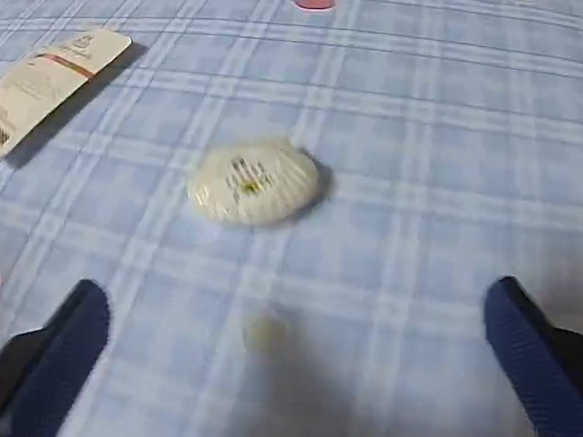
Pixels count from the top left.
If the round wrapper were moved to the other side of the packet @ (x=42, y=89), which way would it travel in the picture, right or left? Left.
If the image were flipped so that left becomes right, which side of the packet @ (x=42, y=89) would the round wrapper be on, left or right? Left.
